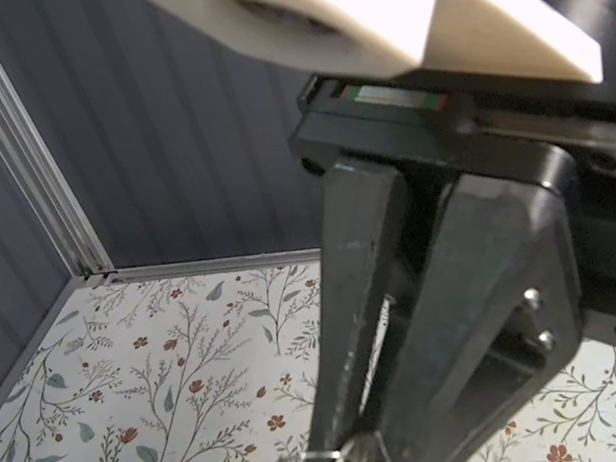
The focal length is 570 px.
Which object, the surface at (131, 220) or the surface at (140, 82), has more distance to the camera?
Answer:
the surface at (131, 220)
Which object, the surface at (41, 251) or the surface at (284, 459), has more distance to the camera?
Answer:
the surface at (41, 251)
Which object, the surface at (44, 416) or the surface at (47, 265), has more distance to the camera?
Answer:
the surface at (47, 265)
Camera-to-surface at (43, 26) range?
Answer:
25.7 inches
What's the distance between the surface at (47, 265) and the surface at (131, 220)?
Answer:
4.8 inches
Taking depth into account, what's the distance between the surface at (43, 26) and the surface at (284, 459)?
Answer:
20.0 inches
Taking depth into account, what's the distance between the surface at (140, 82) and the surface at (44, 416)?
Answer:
14.0 inches
